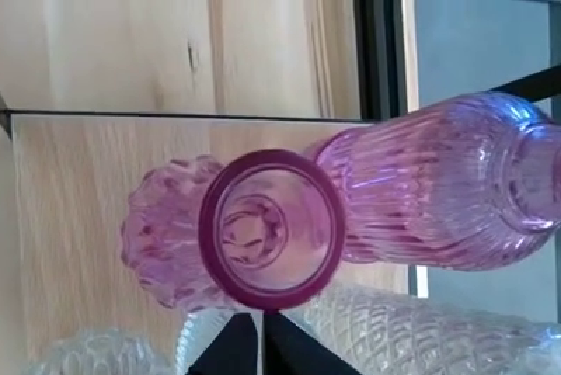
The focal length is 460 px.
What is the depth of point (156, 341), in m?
0.211
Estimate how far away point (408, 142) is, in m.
0.157
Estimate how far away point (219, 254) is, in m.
0.101
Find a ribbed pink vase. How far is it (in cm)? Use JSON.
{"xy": [463, 177], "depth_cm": 13.9}
